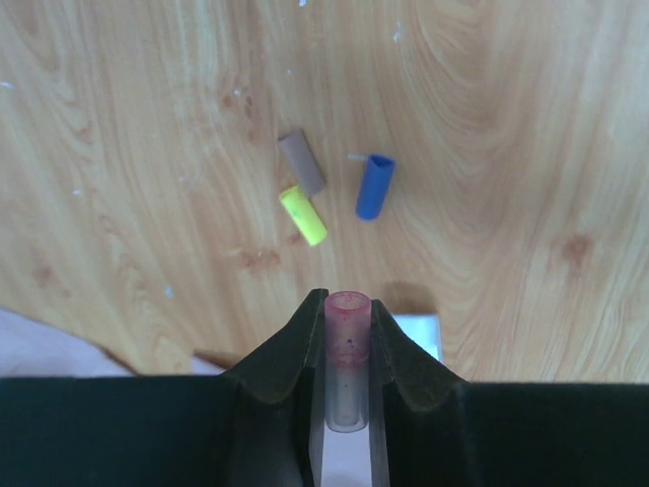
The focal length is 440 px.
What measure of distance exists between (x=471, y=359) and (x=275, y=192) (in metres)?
0.150

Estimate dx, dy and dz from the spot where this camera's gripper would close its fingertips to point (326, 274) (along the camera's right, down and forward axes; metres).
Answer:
(-0.007, -0.002, 0.102)

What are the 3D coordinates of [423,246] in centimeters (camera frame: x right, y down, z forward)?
(5.1, 0.1, 22.1)

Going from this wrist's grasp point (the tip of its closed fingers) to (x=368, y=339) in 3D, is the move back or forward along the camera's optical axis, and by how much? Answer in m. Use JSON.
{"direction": "back", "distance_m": 0.038}

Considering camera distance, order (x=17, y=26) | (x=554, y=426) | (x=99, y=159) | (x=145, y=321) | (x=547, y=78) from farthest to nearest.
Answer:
(x=145, y=321)
(x=99, y=159)
(x=17, y=26)
(x=547, y=78)
(x=554, y=426)

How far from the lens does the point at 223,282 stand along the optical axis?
0.279m

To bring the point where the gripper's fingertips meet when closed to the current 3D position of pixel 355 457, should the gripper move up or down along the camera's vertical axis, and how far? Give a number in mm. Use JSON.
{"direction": "down", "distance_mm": 108}

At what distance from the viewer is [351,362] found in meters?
0.111

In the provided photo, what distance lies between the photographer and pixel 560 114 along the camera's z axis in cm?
16.8

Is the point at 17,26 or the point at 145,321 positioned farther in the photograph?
the point at 145,321

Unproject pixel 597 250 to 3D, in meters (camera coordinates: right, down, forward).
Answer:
(0.127, 0.003, 0.195)

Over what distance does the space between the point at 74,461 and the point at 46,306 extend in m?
0.382

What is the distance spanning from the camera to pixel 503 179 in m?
0.190

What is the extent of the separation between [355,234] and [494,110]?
91 millimetres

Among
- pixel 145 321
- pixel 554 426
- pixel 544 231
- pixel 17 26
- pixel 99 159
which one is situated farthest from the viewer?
pixel 145 321

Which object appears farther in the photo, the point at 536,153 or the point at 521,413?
the point at 536,153

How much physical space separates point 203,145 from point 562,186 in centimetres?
17.2

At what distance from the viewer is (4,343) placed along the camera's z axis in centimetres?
39.2

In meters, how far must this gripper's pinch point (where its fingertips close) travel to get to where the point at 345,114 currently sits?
0.090

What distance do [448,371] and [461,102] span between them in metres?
0.130

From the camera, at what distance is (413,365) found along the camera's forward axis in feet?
0.277

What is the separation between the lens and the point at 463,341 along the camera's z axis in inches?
9.82

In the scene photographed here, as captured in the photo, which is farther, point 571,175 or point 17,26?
point 17,26

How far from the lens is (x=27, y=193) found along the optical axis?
285 mm

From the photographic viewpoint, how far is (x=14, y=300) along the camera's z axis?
0.362m

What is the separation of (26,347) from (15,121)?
225 millimetres

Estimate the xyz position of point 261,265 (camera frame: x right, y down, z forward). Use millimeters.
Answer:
(-37, 13, 261)
